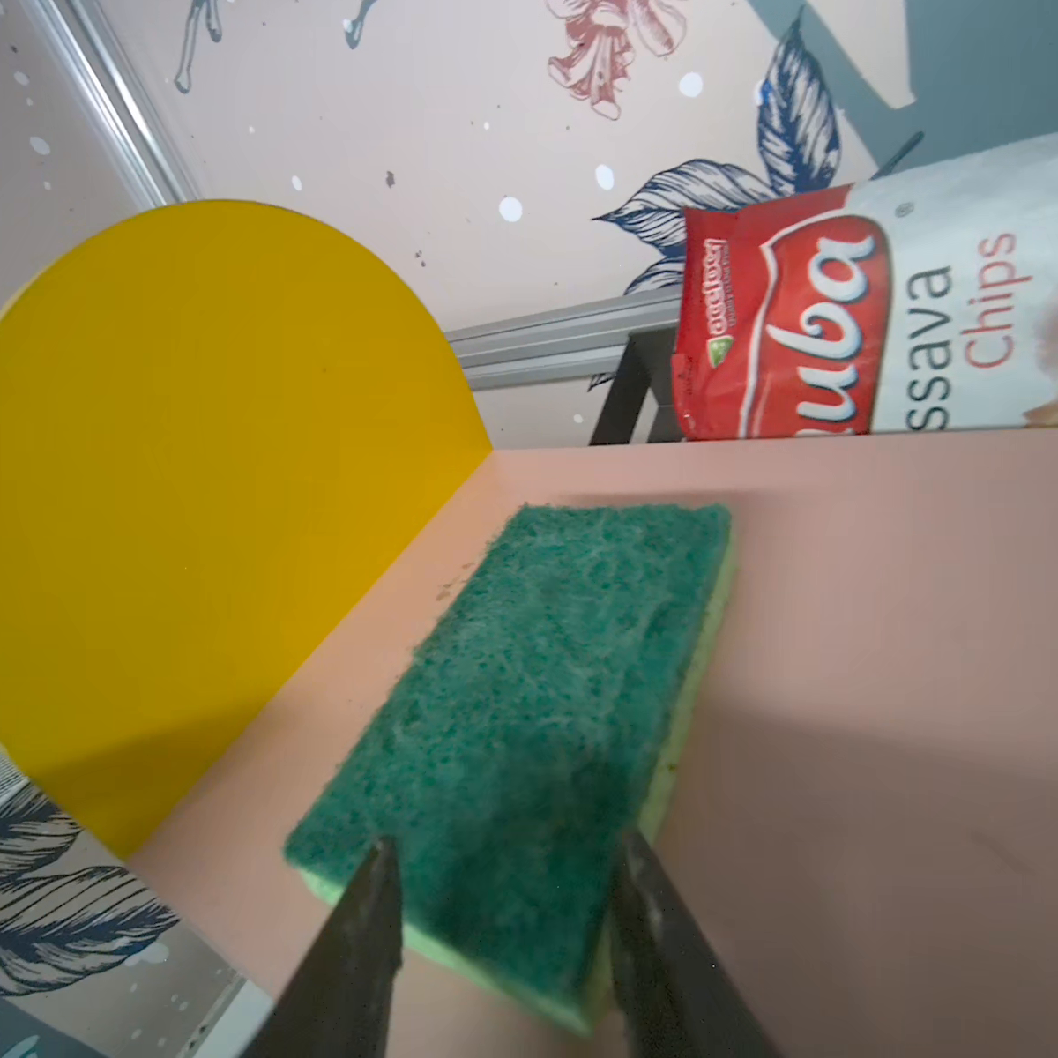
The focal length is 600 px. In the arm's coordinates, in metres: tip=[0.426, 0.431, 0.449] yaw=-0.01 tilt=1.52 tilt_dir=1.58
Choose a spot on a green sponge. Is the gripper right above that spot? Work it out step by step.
Green sponge: pixel (525, 696)
Spot straight below the gripper: (524, 906)
Error right in the picture ≈ 0.003 m
Error up in the picture ≈ 0.040 m
Picture right, in the arm's axes = (cos(yaw), sin(yaw)) = (cos(-0.01), sin(-0.01)) = (1.000, -0.010)
Picture up, in the arm's axes = (-sin(yaw), cos(yaw)) = (0.010, 1.000)
Move = error right × picture right + error up × picture up = 0.003 × (1.000, -0.010) + 0.040 × (0.010, 1.000) = (0.003, 0.040) m
Goal = tip + move = (0.426, 0.431) + (0.003, 0.040) = (0.429, 0.471) m
Length of the move = √(0.003² + 0.040²) = 0.040 m
Lined up (within 0.02 m)? 0.040 ≥ 0.02, so no
